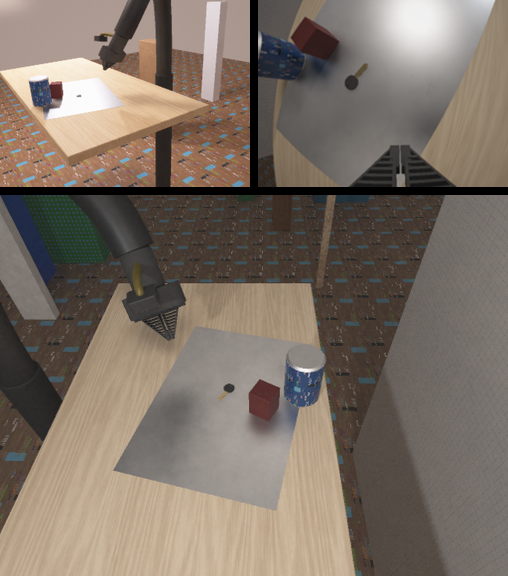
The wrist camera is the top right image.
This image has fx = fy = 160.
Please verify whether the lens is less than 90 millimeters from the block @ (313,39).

nope

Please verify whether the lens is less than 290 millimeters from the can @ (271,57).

yep

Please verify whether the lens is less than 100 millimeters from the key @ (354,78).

nope

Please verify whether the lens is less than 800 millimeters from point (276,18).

yep

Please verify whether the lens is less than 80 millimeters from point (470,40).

nope

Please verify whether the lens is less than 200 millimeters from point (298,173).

nope

